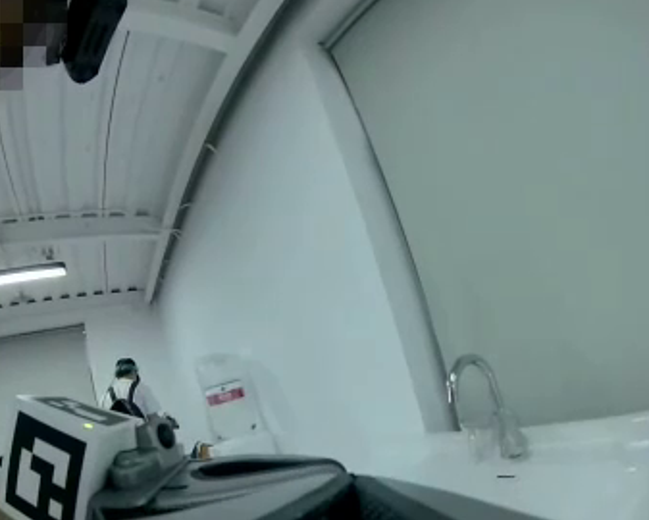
Camera distance of the spot at pixel <166, 370>?
About 3.44 metres.

whats closer to the camera the spot at pixel <237, 424> or the spot at pixel <118, 178>
The spot at pixel <237, 424>.

The spot at pixel <262, 116> closer than 0.6 metres to the lens?
No.

Is the spot at pixel <339, 438> farther from the camera than the spot at pixel <143, 135>?
No.

What's the z-distance of the spot at pixel <153, 151> from the camera?
About 2.03 metres.

What's the straight distance from the spot at pixel <237, 424> over to the spot at pixel <339, 438>?
About 0.65 metres.

